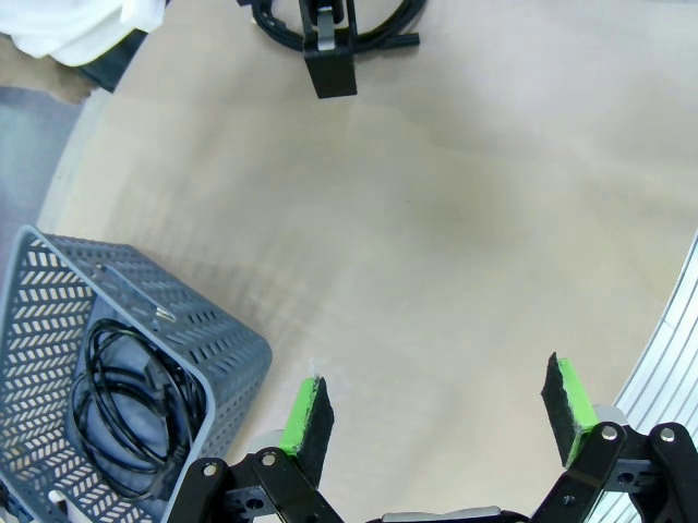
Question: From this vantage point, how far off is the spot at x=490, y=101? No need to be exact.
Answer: 12 inches

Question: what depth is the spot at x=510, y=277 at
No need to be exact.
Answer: 12 inches

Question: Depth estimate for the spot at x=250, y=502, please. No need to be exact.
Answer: 4 inches

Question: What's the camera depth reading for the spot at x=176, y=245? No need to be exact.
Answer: 14 inches

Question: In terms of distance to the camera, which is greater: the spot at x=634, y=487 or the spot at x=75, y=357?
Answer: The spot at x=75, y=357

